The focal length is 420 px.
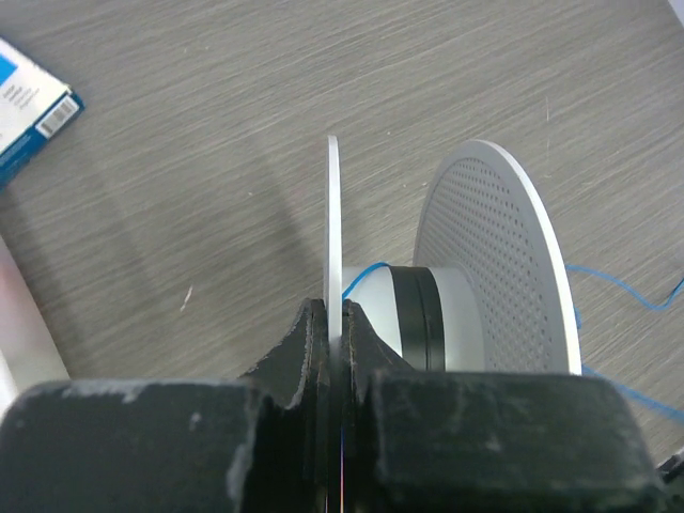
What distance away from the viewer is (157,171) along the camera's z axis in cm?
38.6

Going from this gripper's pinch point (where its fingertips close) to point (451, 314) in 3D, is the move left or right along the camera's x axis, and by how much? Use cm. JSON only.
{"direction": "right", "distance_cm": 4.9}

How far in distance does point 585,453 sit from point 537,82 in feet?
1.741

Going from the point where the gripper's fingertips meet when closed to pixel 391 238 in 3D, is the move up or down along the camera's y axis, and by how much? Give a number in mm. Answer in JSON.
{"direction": "up", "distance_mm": 38}

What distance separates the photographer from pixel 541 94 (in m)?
0.471

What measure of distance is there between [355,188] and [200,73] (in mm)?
189

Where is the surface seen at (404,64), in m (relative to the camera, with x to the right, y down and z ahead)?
(0.066, -0.208, 0.447)

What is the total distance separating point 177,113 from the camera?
39.7 cm

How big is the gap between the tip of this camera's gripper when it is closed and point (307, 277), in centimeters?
24.9

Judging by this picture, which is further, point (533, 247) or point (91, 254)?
point (91, 254)

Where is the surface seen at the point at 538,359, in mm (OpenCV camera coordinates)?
(58, 30, 125)

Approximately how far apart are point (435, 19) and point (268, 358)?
0.482 metres

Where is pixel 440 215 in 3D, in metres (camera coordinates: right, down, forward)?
(0.050, -0.022, 0.216)

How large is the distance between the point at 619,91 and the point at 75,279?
24.14 inches

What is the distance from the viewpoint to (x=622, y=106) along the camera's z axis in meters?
0.488

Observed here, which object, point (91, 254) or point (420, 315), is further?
point (91, 254)

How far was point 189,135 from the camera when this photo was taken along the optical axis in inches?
15.61

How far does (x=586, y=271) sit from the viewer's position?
448 millimetres

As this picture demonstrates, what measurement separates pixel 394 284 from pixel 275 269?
0.225m

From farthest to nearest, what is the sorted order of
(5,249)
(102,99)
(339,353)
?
1. (102,99)
2. (5,249)
3. (339,353)

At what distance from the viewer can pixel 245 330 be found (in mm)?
379

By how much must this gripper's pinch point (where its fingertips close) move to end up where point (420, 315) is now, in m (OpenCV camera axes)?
(0.036, 0.006, 0.026)

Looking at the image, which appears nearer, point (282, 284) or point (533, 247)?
point (533, 247)

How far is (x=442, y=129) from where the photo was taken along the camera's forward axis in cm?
44.3

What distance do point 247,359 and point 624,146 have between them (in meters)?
0.478

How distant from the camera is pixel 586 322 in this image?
17.29 inches

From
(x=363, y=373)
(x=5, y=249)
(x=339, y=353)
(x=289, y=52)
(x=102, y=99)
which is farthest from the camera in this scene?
(x=289, y=52)
